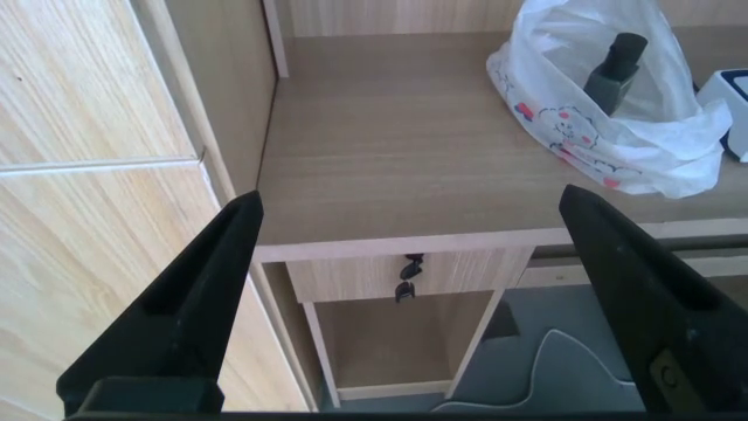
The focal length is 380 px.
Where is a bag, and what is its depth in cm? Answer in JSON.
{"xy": [648, 150], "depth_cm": 39.2}
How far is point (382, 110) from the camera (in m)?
0.552
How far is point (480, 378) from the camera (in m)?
1.015
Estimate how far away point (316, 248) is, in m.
0.408
